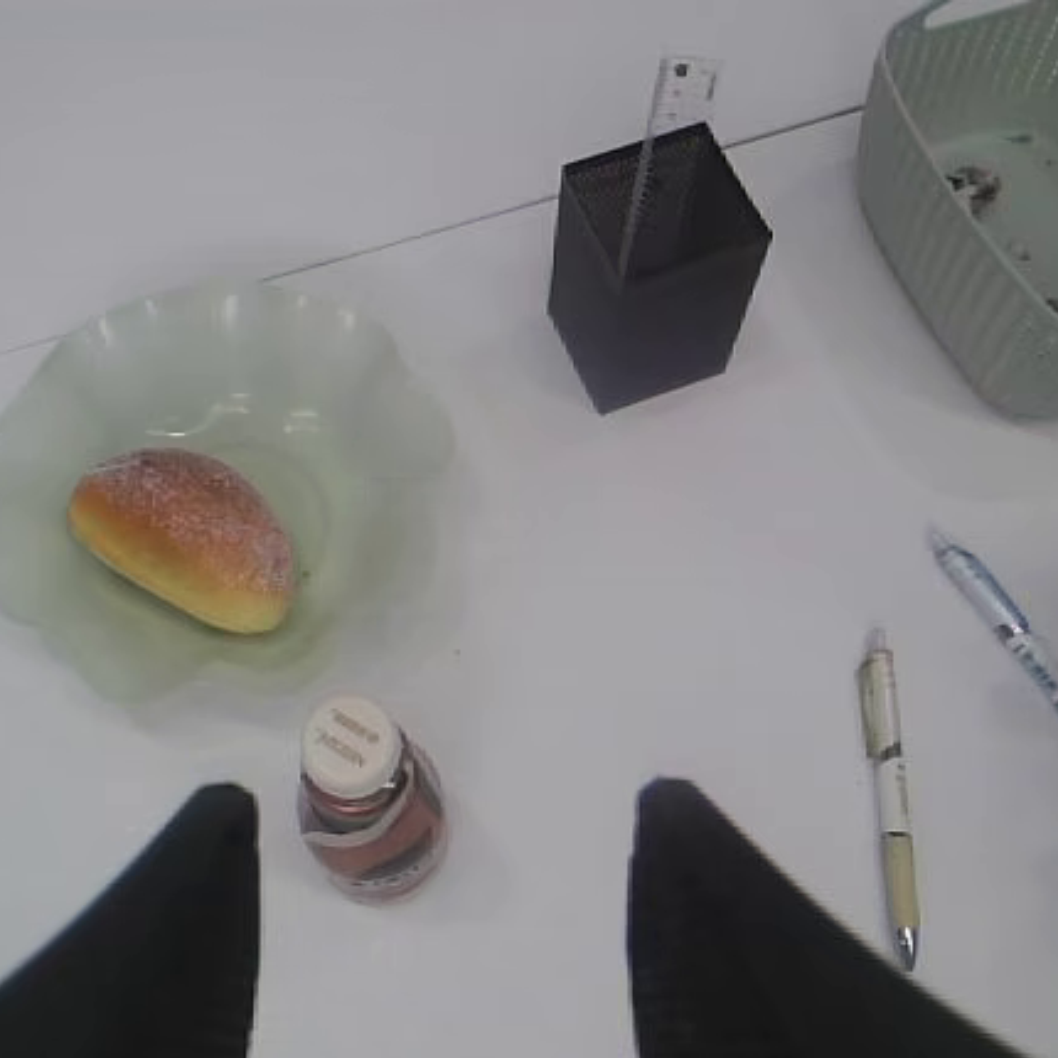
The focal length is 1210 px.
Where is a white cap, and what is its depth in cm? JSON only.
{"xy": [353, 744], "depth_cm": 38.5}
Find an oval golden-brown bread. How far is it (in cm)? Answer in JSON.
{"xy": [178, 522], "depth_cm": 53.3}
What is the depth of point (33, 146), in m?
0.715
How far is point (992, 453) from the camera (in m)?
0.602
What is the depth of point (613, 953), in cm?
51.3
